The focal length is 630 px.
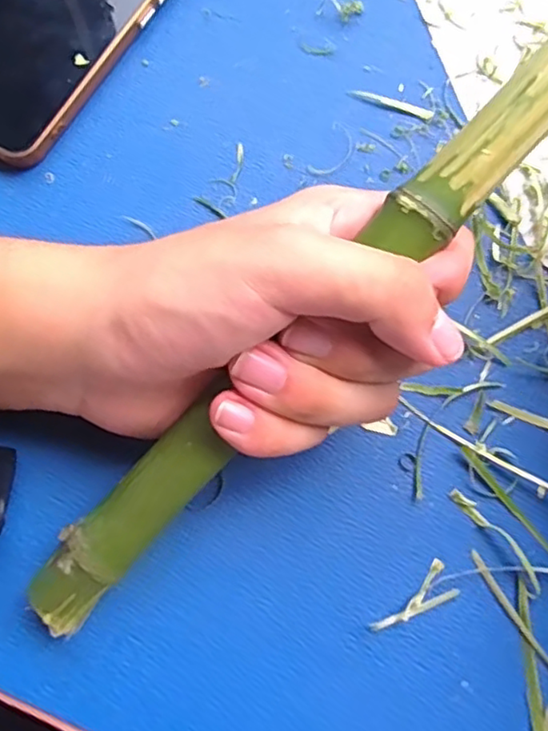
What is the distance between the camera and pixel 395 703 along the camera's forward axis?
0.765 feet

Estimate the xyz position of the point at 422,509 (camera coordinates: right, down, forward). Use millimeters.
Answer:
(55, 51, 242)

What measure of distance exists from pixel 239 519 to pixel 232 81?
0.600ft

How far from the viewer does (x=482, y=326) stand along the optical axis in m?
0.253

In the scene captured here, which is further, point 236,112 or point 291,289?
point 236,112

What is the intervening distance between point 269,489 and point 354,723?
8.1 cm

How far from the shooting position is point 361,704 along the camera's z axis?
23.3 cm

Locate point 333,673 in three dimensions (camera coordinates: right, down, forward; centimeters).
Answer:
(2.0, 10.4, 23.4)

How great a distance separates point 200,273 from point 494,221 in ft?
0.493

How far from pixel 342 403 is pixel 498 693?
0.404 ft

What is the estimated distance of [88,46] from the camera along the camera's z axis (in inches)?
9.80

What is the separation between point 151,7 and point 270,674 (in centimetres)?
26.9

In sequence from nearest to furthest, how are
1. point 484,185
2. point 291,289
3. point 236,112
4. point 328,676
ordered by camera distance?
point 291,289 → point 484,185 → point 328,676 → point 236,112

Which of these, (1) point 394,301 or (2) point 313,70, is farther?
(2) point 313,70

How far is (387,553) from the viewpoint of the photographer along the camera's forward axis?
240 mm

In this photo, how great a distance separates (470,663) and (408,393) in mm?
94

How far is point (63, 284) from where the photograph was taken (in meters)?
0.178

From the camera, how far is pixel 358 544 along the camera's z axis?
24.0 cm

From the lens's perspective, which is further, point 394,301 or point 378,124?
point 378,124

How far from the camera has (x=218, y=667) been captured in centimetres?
23.5

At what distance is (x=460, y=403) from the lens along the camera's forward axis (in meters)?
0.248

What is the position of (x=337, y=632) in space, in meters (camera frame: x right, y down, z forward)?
(0.022, 0.091, 0.236)

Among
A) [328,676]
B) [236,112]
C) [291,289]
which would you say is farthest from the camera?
[236,112]
